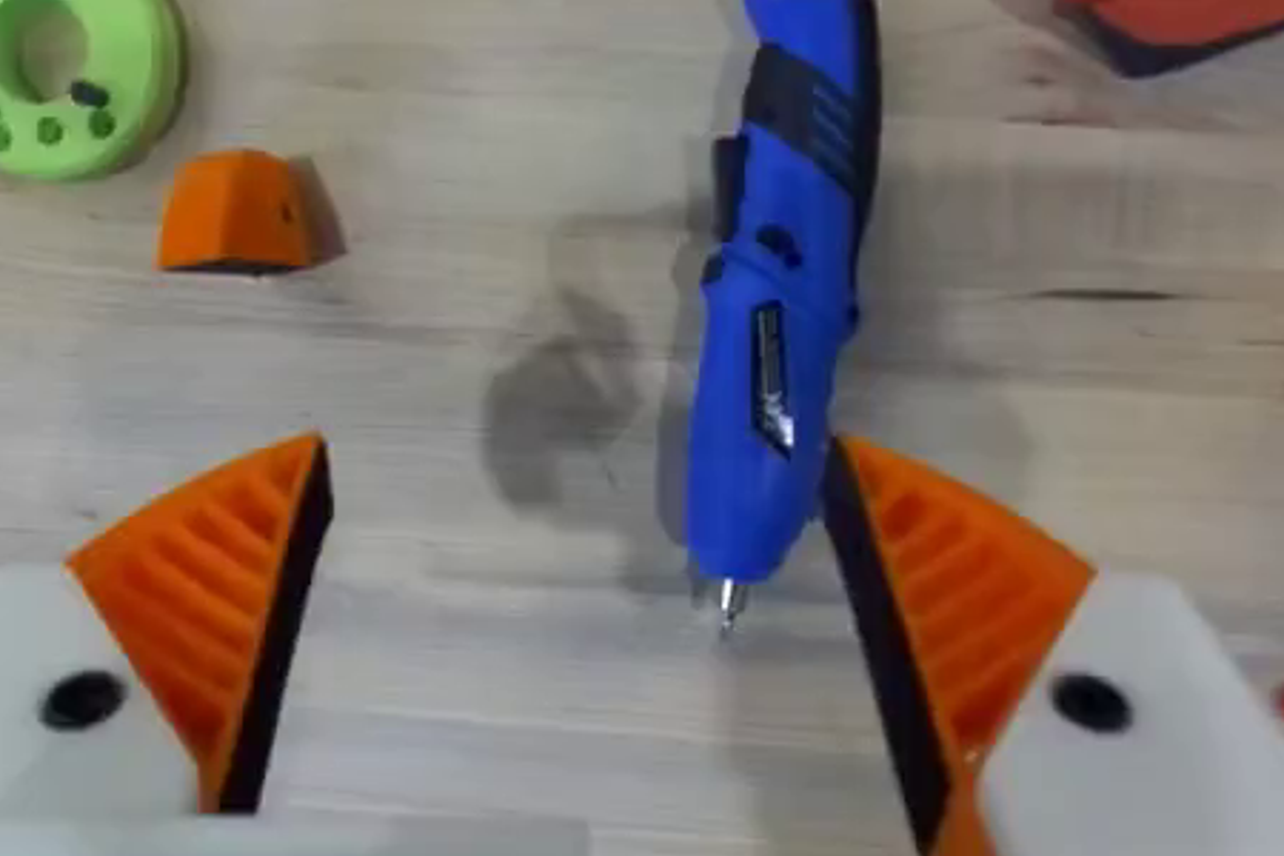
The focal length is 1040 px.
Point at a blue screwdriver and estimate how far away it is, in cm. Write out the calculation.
Pixel: (800, 155)
Opposite edges: (707, 295), (857, 309)
Span in the image = sqrt((857 - 707)^2 + (309 - 295)^2) = 151 px
Physical span: about 5.0 cm
Distance = focal length * physical span / span in the image = 1040 * 5.0 / 151 = 34.4 cm
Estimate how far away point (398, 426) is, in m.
0.393
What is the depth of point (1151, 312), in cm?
37.2
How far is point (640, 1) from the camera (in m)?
0.368
